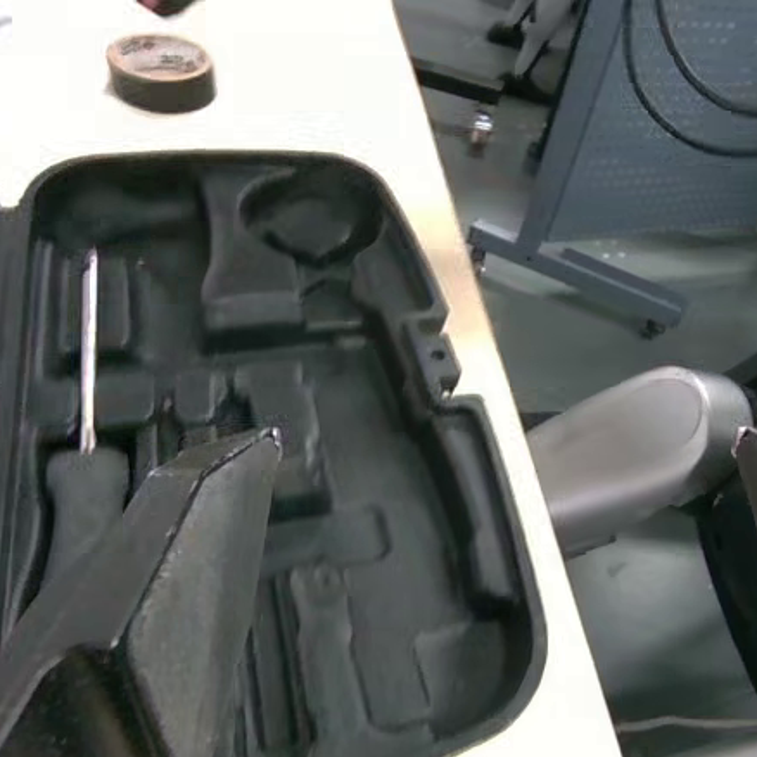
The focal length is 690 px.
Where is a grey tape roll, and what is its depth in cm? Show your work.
Location: (161, 66)
Edges: (109, 74), (211, 74)
Size in the image = 211 - 109 = 102 px
Actual size ≈ 4.9 cm
Distance from the camera = focal length · actual size / size in the image = 690 · 4.9 / 102 = 33.1 cm
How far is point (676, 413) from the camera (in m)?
0.437
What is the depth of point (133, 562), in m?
0.067
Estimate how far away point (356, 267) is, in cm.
27.0
